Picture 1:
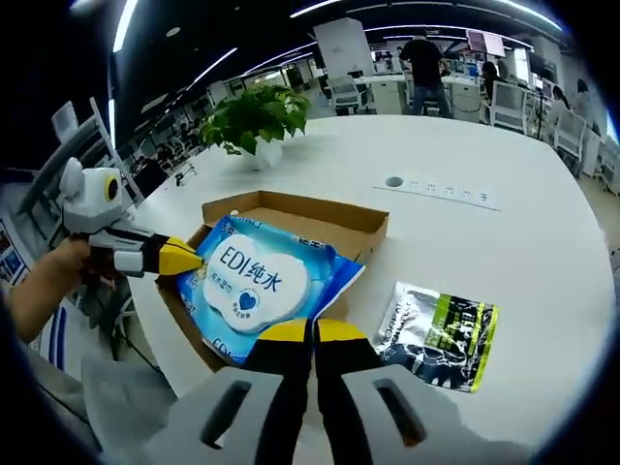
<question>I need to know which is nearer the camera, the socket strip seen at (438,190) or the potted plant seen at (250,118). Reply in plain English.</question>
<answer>The socket strip is the nearer one.</answer>
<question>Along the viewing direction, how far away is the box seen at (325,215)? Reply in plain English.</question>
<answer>The box seen at (325,215) sits about 37.1 centimetres away.</answer>
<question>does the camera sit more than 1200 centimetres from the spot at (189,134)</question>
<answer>No.</answer>
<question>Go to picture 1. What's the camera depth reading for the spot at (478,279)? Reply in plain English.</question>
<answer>Roughly 21.5 centimetres.</answer>
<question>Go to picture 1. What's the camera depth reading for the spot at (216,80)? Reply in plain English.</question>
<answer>Depth: 465.9 centimetres.</answer>
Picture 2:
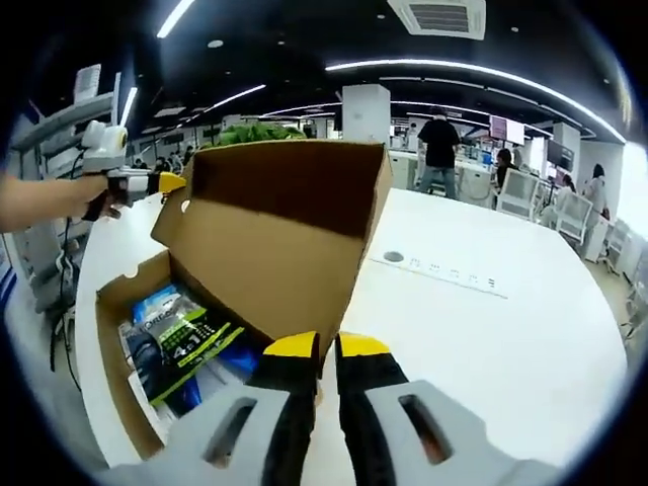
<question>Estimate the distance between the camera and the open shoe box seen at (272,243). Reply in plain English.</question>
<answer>Close to 19.0 centimetres.</answer>
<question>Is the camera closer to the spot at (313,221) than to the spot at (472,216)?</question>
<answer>Yes.</answer>
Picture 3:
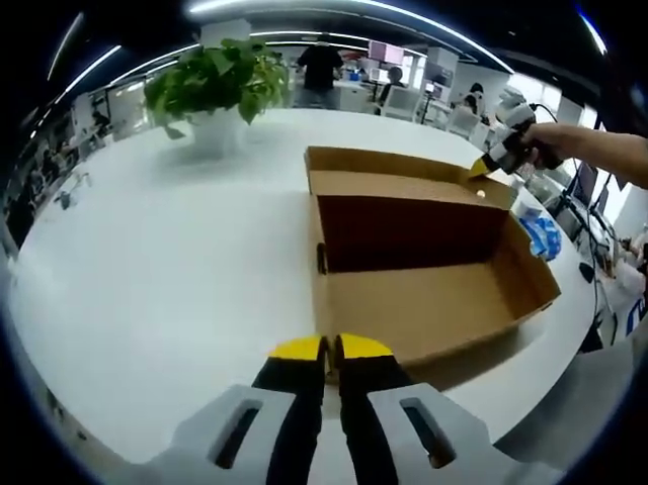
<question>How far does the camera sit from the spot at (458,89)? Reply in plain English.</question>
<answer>It's about 400.2 centimetres away.</answer>
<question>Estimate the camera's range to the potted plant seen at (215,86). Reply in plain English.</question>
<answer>It's roughly 28.9 centimetres from the lens.</answer>
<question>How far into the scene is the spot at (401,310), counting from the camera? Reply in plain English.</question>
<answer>That's 20.7 centimetres.</answer>
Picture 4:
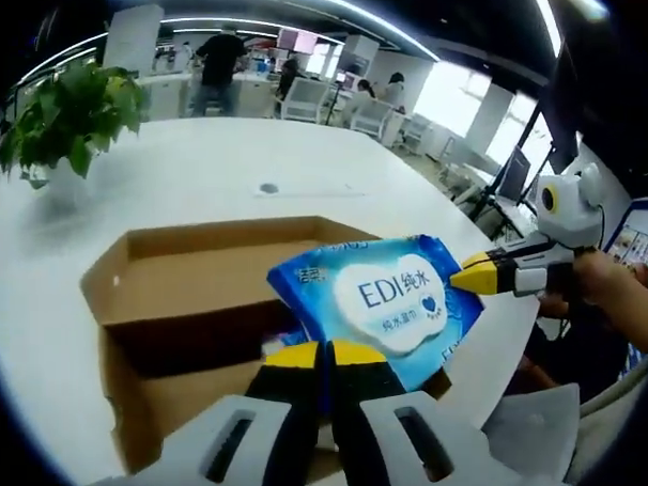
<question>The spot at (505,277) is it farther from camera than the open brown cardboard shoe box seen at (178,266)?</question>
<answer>No.</answer>
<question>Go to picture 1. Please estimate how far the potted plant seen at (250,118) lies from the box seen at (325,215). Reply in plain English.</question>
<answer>They're about 40.6 centimetres apart.</answer>
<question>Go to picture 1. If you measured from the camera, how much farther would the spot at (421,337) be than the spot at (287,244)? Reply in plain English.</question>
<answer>Approximately 3.1 centimetres.</answer>
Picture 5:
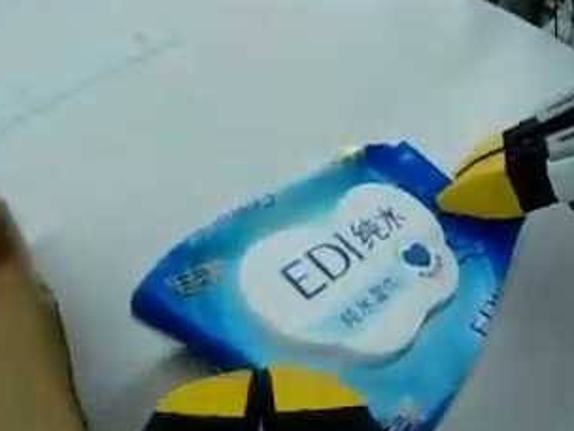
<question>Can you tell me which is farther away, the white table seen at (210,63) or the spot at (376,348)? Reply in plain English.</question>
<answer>The white table seen at (210,63) is the farther one.</answer>
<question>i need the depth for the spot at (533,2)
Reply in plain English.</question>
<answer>About 134.0 centimetres from the camera.</answer>
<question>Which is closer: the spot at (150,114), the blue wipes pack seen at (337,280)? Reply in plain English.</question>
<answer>Looks like the blue wipes pack seen at (337,280).</answer>
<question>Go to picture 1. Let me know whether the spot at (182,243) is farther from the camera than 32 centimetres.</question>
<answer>No.</answer>
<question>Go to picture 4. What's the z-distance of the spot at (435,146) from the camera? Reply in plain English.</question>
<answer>Estimated at 429.0 centimetres.</answer>
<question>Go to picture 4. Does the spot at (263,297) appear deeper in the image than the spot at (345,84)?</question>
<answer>No.</answer>
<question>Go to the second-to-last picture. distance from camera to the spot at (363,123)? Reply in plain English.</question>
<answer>It's roughly 265.9 centimetres from the lens.</answer>
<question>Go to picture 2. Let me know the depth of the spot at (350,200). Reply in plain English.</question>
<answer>I'd estimate 16.5 centimetres.</answer>
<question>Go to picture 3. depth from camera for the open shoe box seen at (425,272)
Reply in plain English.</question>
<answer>The depth is 24.7 centimetres.</answer>
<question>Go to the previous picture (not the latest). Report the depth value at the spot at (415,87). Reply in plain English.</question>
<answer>Depth: 437.3 centimetres.</answer>
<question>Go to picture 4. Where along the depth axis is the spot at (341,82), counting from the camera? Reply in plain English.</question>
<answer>304.5 centimetres or so.</answer>
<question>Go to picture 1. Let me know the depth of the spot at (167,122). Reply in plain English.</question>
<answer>Roughly 464.6 centimetres from the viewpoint.</answer>
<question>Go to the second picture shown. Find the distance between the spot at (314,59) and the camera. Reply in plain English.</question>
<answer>Roughly 300.1 centimetres from the viewpoint.</answer>
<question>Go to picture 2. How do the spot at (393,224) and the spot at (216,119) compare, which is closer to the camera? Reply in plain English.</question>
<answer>The spot at (393,224), it seems.</answer>
